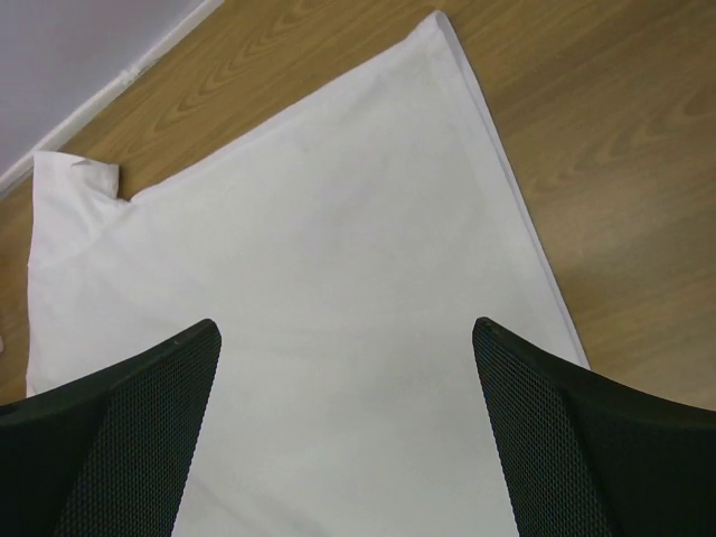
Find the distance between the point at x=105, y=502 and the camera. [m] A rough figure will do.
0.08 meters
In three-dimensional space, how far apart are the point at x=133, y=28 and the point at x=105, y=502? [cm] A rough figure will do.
48 centimeters
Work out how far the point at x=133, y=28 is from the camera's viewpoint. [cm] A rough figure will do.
43 centimeters
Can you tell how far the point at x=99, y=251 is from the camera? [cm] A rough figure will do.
48 centimeters
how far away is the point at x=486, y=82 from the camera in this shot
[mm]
314 millimeters
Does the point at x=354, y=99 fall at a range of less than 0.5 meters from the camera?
Yes
